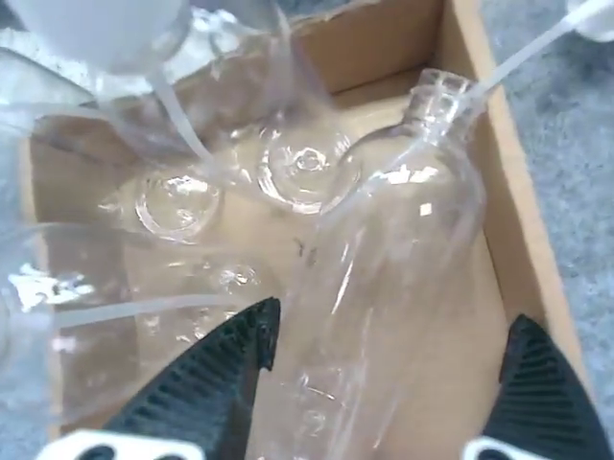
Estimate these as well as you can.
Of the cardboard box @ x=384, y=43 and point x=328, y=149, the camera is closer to the cardboard box @ x=384, y=43.
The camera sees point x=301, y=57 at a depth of 14 cm.
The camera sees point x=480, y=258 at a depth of 15 cm.
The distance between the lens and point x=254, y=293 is 17 cm.
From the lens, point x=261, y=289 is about 16 cm away.
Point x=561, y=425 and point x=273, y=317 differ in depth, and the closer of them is point x=561, y=425.
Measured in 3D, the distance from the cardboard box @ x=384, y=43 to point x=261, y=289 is 10 cm.
